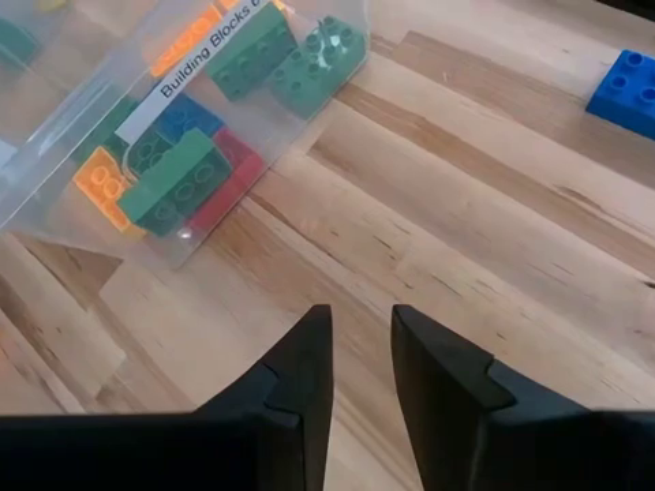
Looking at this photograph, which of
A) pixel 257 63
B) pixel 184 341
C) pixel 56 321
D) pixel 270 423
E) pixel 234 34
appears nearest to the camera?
pixel 270 423

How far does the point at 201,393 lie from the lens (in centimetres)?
27.1

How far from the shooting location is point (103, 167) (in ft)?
0.634

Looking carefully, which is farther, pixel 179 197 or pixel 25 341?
pixel 25 341

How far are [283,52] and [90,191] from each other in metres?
0.120

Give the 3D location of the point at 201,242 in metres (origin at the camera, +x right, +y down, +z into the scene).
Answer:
(-0.086, -0.002, 0.301)

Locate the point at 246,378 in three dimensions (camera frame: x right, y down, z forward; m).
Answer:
(-0.013, 0.021, 0.068)

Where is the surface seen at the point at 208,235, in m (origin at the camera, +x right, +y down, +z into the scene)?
(-0.081, -0.007, 0.301)

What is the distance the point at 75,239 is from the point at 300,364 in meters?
0.188

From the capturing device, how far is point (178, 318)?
289 mm

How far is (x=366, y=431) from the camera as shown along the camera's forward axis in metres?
0.244

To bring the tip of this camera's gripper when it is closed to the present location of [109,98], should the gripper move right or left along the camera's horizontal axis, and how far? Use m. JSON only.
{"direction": "left", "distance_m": 0.094}

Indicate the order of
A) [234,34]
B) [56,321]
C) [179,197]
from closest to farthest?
1. [234,34]
2. [179,197]
3. [56,321]

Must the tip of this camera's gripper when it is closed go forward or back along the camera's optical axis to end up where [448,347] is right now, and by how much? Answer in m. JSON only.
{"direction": "back", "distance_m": 0.029}

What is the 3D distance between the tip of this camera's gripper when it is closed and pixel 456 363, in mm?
38

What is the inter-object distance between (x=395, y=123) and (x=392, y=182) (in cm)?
4.1

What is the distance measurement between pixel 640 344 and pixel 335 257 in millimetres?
169

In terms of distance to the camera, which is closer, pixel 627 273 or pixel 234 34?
pixel 234 34

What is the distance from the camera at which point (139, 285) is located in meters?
0.302

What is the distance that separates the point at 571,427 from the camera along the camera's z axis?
0.041 metres

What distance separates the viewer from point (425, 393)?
80 mm

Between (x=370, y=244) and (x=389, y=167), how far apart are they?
5.2 centimetres

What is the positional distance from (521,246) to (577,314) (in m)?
0.046

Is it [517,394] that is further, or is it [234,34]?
[234,34]

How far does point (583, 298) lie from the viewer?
0.237m

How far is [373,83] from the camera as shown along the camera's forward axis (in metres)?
0.302

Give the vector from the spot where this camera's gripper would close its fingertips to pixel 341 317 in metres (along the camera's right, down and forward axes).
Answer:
(-0.002, 0.024, 0.155)
